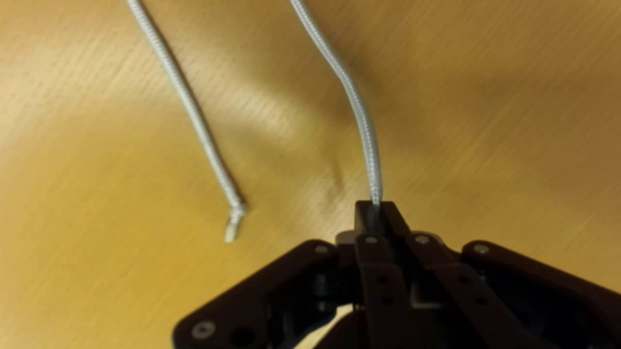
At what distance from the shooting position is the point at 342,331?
88 mm

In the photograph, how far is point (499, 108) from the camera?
0.756 feet

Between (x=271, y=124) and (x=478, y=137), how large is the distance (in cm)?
13.6

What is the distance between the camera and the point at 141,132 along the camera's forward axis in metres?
0.227

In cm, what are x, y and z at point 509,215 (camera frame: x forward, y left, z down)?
(24.8, -13.8, 2.8)

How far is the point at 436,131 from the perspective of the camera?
23.3 centimetres

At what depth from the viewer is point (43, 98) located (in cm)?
22.1

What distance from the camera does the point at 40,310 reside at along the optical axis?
255 mm

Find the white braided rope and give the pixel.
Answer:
[361, 114]

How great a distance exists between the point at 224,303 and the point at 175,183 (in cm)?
16.0

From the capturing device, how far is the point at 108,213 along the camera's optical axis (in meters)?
0.239

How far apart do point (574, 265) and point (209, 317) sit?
276mm

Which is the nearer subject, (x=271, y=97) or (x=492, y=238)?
(x=271, y=97)

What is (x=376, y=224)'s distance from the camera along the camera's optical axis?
152 mm

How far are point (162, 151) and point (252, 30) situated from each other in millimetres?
95

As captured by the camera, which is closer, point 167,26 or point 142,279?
point 167,26

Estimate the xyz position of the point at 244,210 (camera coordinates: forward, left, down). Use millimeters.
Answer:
(240, 46, 23)
